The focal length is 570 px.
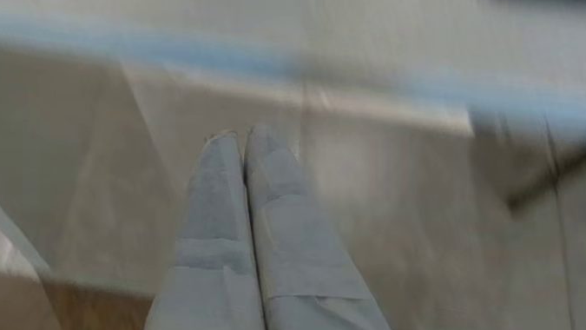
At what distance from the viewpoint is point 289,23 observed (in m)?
0.44

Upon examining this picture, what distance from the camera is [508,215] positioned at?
55.45 inches

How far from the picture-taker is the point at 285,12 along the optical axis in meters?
0.44

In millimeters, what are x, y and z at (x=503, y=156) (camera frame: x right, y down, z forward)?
(500, -18, 1473)

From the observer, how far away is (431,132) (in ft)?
4.84

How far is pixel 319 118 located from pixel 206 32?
1.04 metres

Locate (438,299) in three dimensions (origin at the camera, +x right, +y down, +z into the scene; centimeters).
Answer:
(30.7, 29.3, 128.2)

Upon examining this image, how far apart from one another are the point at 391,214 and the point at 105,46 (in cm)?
105.6

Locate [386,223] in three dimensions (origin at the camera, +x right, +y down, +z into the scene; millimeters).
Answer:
(208, 137, 1359)

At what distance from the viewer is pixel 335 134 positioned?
1.44 meters

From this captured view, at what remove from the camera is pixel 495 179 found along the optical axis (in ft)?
4.74

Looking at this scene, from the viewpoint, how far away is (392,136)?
1456 millimetres

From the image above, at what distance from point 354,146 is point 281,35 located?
1.01m

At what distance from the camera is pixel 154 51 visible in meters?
0.41

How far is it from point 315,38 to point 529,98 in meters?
0.16

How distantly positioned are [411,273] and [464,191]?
0.25 metres

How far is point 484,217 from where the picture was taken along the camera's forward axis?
55.04 inches
